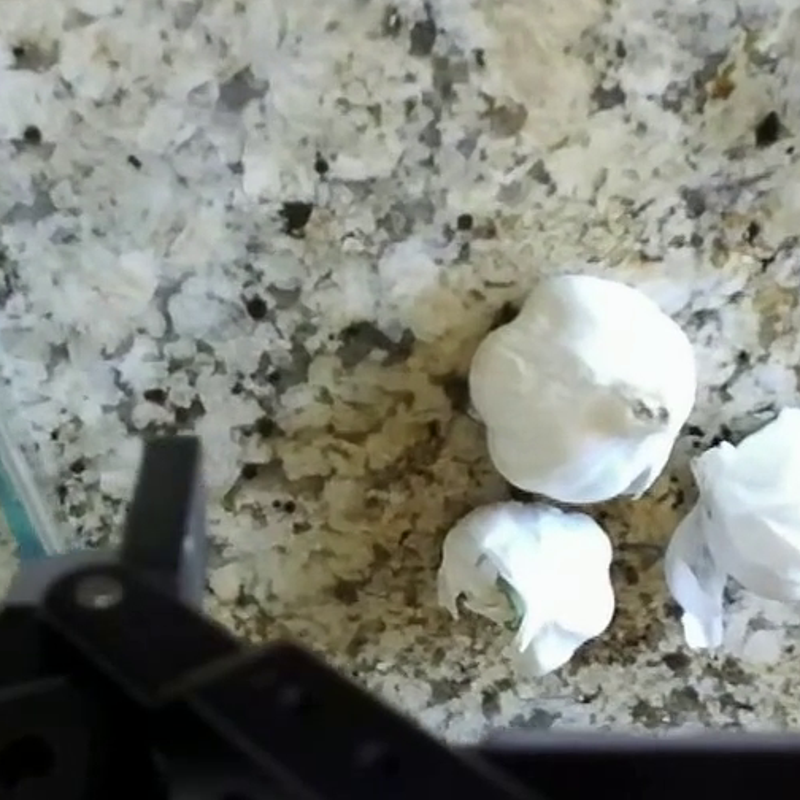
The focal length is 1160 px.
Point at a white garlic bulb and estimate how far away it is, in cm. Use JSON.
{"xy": [523, 548], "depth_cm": 32.2}
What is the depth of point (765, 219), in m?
0.320
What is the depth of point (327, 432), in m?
0.343
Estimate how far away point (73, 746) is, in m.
0.116
